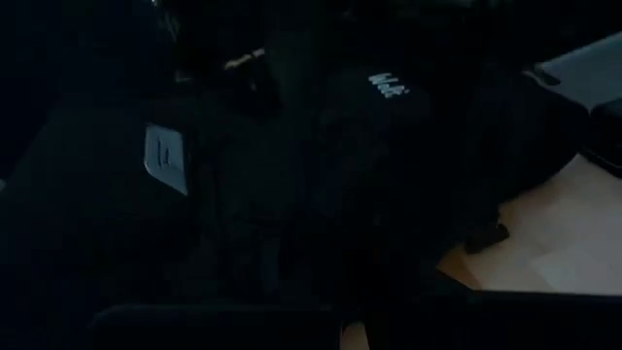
> Please compare the point at x=597, y=196 and the point at x=578, y=287 and say which is nearer to the camera.
1) the point at x=597, y=196
2) the point at x=578, y=287
2)
> What's the distance to the point at x=529, y=229 from the camera position?
1) 27.5 cm
2) 41.1 cm
3) 18.4 cm
4) 12.3 cm
1)
> Using depth, how far is the point at x=465, y=276 from the point at x=578, y=287?
1) 5.4 cm
2) 7.8 cm
3) 3.7 cm
2)
> Is the separation between the point at x=465, y=276 and the camera under 50 cm?
1) Yes
2) No
1)
